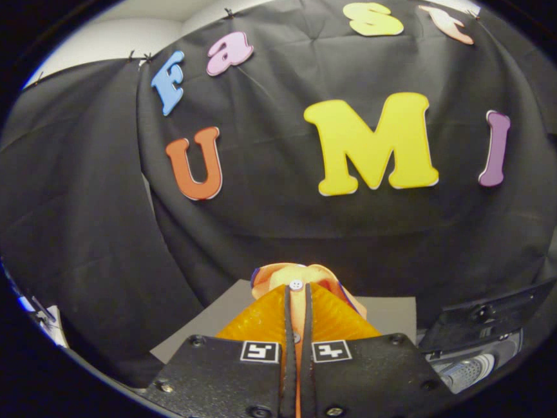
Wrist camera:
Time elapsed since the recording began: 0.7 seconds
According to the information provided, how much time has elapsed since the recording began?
0.7 seconds
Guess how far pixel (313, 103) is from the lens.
Looks like 50.7 centimetres.
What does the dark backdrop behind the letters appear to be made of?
Black fabric
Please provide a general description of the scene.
A wide-angle view shows a dark backdrop decorated with large colourful letters. In the foreground, a black gripper with orange parts and two square black-and-white markers meets a soft-looking, peach-coloured item. Some dark equipment is visible at the lower right.
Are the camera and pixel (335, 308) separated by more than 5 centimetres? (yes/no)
yes
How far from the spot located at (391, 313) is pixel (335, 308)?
It comes to 24.4 centimetres.
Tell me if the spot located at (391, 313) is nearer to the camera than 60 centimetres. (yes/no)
yes
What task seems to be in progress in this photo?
Gripping a soft, peach-coloured item
